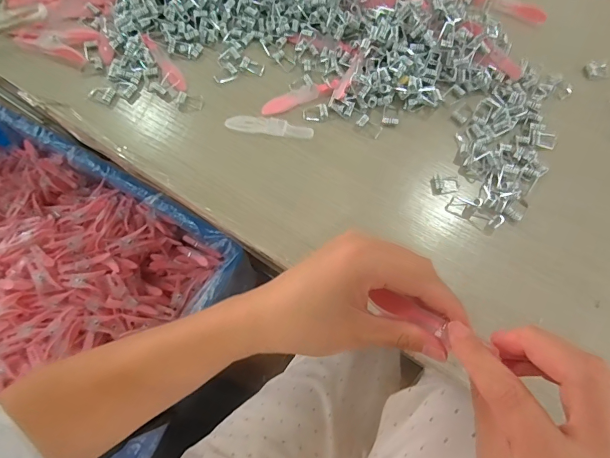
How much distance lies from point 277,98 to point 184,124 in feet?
0.29

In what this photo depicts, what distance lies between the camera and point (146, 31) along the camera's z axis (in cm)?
39.1

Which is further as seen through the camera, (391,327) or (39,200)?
(39,200)

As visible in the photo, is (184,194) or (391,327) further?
(184,194)

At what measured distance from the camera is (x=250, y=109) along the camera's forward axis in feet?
1.21

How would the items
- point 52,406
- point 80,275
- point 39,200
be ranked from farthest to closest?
point 39,200 → point 80,275 → point 52,406

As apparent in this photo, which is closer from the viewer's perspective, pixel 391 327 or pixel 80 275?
pixel 391 327

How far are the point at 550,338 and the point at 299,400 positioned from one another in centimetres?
37.0

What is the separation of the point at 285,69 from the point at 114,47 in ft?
0.55

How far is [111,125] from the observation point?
36.1 centimetres

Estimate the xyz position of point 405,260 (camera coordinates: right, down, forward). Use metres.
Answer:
(0.053, 0.016, 0.207)

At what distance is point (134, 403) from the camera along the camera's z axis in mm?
256

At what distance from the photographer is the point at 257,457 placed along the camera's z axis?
439 millimetres

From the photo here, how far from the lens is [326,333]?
0.708 feet

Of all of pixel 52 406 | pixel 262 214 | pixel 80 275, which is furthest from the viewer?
pixel 80 275

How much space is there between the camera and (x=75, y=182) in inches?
31.69

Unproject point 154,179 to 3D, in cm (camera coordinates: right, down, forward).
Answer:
(-13.2, -4.3, 34.6)

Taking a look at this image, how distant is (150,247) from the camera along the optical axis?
2.305 feet

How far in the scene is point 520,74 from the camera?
1.216 feet

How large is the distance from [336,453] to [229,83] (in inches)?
16.59

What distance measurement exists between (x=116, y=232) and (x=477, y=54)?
618 millimetres

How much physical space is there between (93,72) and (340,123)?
24.6 cm

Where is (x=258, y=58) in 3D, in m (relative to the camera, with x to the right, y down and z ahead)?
(-0.045, -0.168, 0.387)
